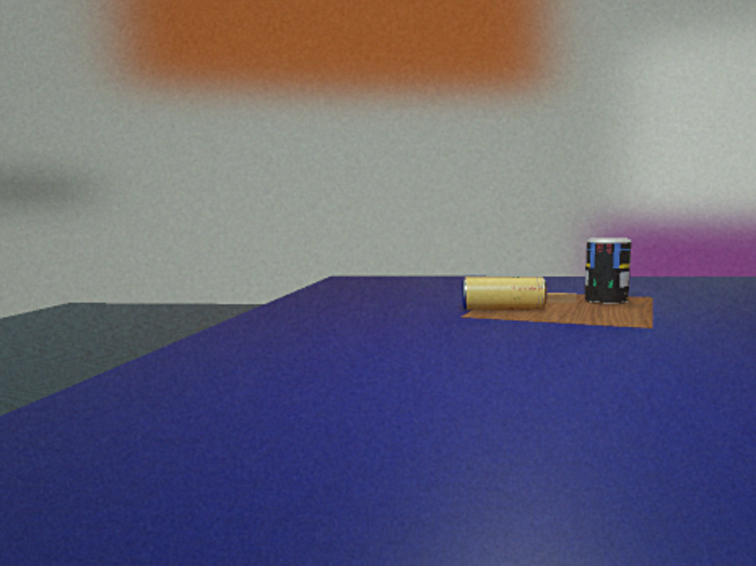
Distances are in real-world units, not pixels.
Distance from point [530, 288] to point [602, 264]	14.5 cm
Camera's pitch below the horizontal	7°
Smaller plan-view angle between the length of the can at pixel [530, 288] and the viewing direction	83°
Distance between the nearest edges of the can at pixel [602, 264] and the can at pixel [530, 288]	9.1 cm
